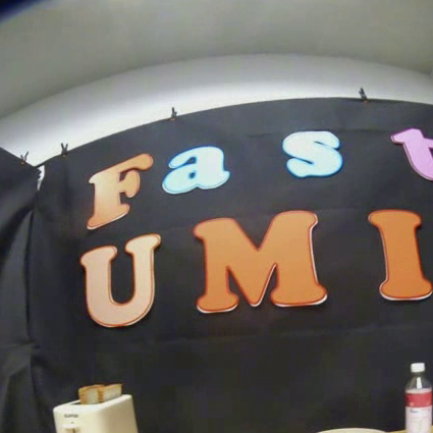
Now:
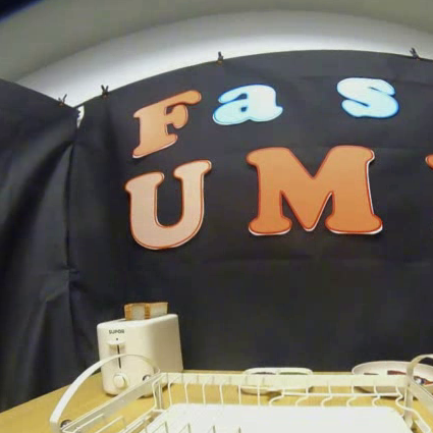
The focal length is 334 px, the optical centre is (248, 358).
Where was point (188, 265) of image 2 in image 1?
[142, 343]
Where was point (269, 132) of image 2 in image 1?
[216, 201]
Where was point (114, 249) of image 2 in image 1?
[72, 324]
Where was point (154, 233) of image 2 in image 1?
[109, 311]
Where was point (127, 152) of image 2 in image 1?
[83, 222]
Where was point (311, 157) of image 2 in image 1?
[255, 227]
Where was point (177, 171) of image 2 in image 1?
[129, 246]
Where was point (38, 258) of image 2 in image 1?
[0, 330]
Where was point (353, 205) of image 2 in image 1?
[297, 276]
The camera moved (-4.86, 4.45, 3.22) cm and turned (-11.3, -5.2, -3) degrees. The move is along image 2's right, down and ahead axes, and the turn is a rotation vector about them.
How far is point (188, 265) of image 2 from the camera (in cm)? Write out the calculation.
Same point in image 1: (142, 343)
Lens distortion: too large to triangulate
Estimated depth ~ 87.6 cm
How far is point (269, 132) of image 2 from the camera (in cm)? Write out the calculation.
Same point in image 1: (216, 201)
Lens distortion: too large to triangulate
Estimated depth ~ 73.1 cm
